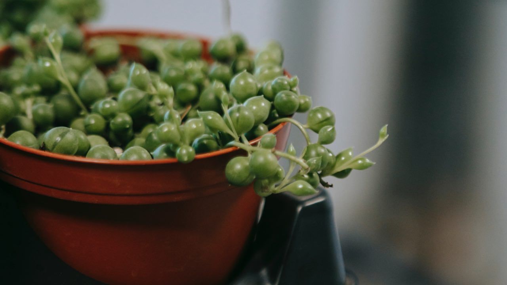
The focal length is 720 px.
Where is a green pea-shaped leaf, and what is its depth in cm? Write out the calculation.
Pixel: (214, 122)
Edge pixels: (199, 111), (231, 133)
Size in the image = sqrt((231 - 199)^2 + (133 - 111)^2) = 39 px
Real size ≈ 1.2 cm
Distance = focal length * real size / size in the image = 720 * 1.2 / 39 = 22.2 cm
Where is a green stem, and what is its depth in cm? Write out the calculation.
Pixel: (64, 76)
Edge pixels: (45, 38), (84, 113)
Size in the image = sqrt((84 - 45)^2 + (113 - 38)^2) = 85 px
Real size ≈ 2.9 cm
Distance = focal length * real size / size in the image = 720 * 2.9 / 85 = 24.6 cm
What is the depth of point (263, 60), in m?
0.254
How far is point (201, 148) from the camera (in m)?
0.215
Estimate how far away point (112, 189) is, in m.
0.210
